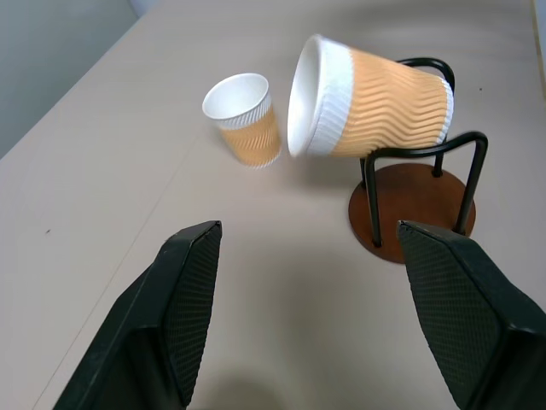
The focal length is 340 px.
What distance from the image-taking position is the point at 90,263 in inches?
14.79

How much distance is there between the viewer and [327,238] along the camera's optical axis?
0.309 metres

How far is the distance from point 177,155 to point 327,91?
300mm

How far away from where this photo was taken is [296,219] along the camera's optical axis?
331 mm

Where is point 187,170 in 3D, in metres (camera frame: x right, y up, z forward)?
(-0.107, 0.045, 0.420)

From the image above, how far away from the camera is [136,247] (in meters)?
0.369

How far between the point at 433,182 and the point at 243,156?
7.68 inches

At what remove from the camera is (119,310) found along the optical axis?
0.209ft

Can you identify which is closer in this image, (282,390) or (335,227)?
(282,390)

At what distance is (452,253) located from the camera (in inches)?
2.93

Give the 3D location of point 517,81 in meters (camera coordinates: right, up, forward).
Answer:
(0.258, 0.132, 0.351)

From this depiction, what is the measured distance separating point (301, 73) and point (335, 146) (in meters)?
0.066

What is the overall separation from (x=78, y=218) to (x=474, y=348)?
463 millimetres

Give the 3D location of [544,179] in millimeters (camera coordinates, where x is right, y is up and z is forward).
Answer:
(227, 22, 277)

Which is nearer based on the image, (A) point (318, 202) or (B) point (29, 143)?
(A) point (318, 202)

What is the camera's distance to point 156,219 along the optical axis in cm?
38.5

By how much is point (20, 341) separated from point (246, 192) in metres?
0.279

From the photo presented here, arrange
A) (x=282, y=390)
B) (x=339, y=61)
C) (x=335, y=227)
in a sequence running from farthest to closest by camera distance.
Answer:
1. (x=335, y=227)
2. (x=282, y=390)
3. (x=339, y=61)

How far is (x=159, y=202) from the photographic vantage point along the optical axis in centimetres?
40.0

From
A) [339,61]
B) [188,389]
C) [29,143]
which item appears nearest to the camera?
[188,389]

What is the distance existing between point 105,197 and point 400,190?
1.176ft

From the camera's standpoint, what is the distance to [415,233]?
94mm
